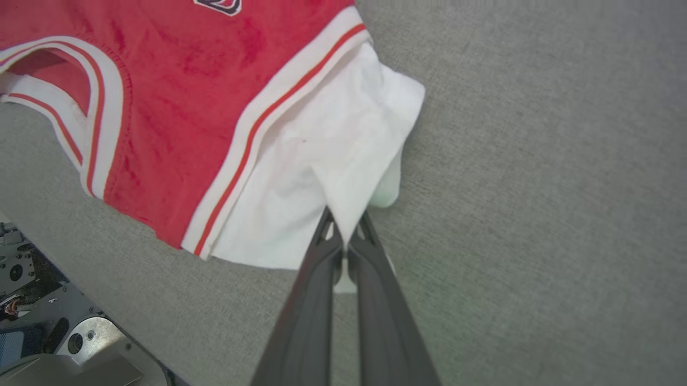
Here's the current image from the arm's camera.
Who's closer to the camera, the surface at (73,25) or the surface at (500,101)? The surface at (500,101)
Which one's nearer, the surface at (388,192) or the surface at (110,188)? The surface at (388,192)
The surface at (135,145) is how far from the camera? 15.6 cm
